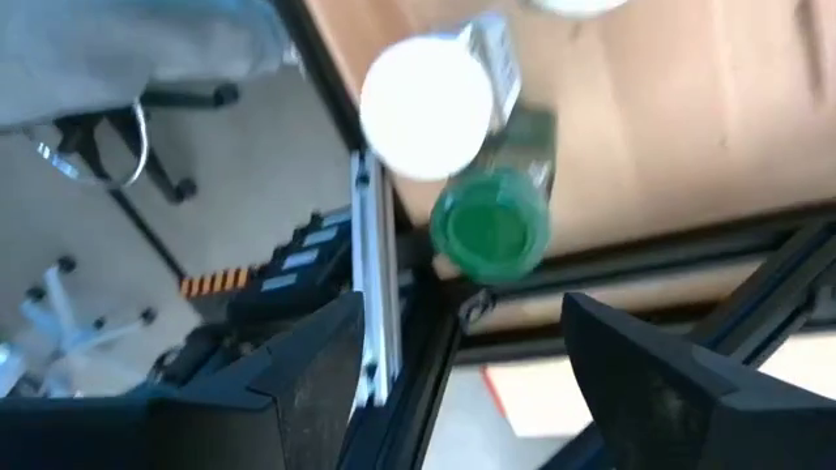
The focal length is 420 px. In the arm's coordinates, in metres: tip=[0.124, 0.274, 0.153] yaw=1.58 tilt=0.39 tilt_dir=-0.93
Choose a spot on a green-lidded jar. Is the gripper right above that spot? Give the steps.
Green-lidded jar: pixel (489, 221)
Going straight down, the gripper lands at: (504, 205)
Error right in the picture ~ -0.005 m
Error up in the picture ~ -0.007 m
Picture right, in the arm's axes = (cos(yaw), sin(yaw)) = (cos(1.58), sin(1.58)) = (-0.009, 1.000)
Picture up, in the arm's axes = (-sin(yaw), cos(yaw)) = (-1.000, -0.009)
Move = error right * picture right + error up * picture up = -0.005 * (-0.009, 1.000) + (-0.007) * (-1.000, -0.009) = (0.007, -0.005) m
New position = tip + move = (0.124, 0.274) + (0.007, -0.005) = (0.131, 0.269) m
Distance to move = sqrt(0.007**2 + (-0.005)**2) = 0.009 m
Lined up (within 0.02 m)? 0.009 < 0.02, so yes
